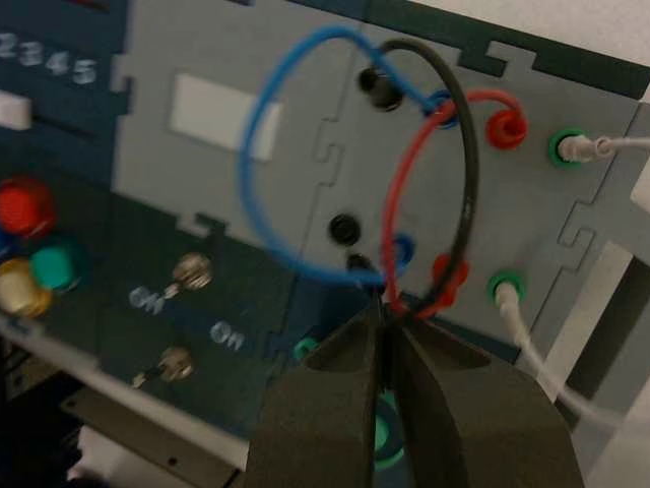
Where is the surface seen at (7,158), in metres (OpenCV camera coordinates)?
(-0.160, -0.043, 0.229)

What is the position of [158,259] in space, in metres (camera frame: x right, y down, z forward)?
(-0.080, 0.008, 0.216)

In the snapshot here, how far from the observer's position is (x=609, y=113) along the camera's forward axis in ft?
0.453

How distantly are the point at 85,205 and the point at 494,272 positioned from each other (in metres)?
0.195

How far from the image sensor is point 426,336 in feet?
0.346

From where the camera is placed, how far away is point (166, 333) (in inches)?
8.94

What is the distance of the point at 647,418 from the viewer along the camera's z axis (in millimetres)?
207

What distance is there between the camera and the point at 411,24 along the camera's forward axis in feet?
0.496

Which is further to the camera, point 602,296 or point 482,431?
point 602,296

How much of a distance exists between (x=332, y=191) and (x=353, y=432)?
0.120 m

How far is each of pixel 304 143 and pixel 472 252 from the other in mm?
80

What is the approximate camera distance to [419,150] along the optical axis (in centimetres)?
16.1

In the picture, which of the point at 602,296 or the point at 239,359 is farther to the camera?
the point at 239,359

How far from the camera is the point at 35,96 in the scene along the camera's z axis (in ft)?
0.698

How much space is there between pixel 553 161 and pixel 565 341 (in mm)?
89

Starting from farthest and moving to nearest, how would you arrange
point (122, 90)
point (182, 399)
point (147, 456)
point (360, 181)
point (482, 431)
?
1. point (147, 456)
2. point (182, 399)
3. point (122, 90)
4. point (360, 181)
5. point (482, 431)

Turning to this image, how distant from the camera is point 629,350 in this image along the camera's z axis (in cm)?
15.5

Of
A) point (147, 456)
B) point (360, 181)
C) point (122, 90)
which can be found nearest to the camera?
point (360, 181)

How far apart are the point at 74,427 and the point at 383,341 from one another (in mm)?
528

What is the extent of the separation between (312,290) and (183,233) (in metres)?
0.067

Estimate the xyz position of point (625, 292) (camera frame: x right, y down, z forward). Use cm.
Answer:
(12.3, 2.0, 16.7)

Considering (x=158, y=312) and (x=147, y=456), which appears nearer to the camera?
(x=158, y=312)

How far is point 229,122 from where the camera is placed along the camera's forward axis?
18.5 centimetres
